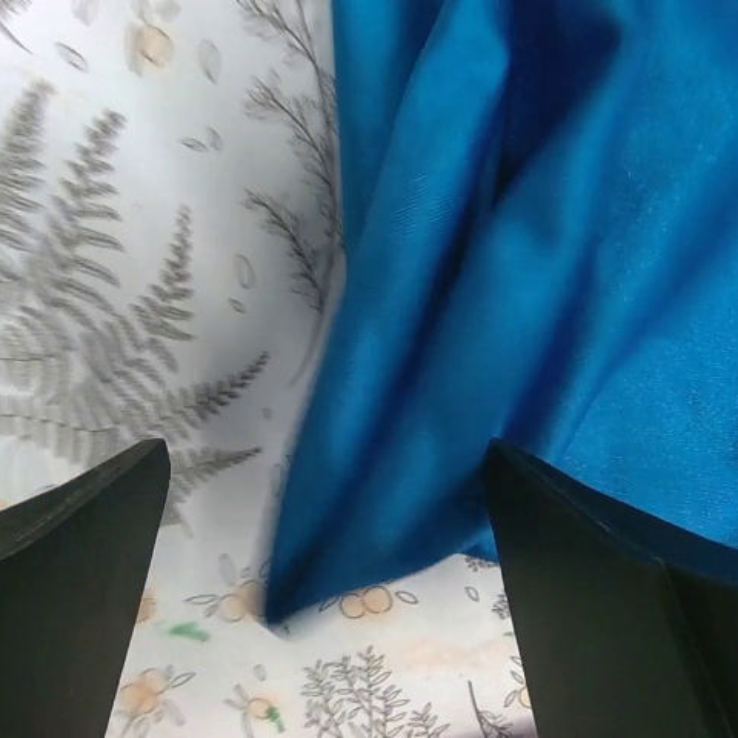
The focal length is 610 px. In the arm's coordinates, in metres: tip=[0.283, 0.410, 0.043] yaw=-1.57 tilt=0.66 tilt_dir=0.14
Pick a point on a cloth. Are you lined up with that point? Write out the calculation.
Cloth: at (580, 177)
Going straight down, the gripper lands at: (324, 453)
Error right in the image ≈ 0.056 m
Error up in the image ≈ 0.065 m
Image right, in the arm's axes = (cos(yaw), sin(yaw)) = (cos(-1.57), sin(-1.57)) = (0.001, -1.000)
Image up, in the arm's axes = (-sin(yaw), cos(yaw)) = (1.000, 0.001)
Move = error right × image right + error up × image up = 0.056 × (0.001, -1.000) + 0.065 × (1.000, 0.001) = (0.065, -0.056) m
New position = tip + move = (0.283, 0.410) + (0.065, -0.056) = (0.348, 0.354) m
Distance to move = √(0.065² + (-0.056)²) = 0.086 m
Lined up (within 0.02 m)? 0.086 ≥ 0.02, so no
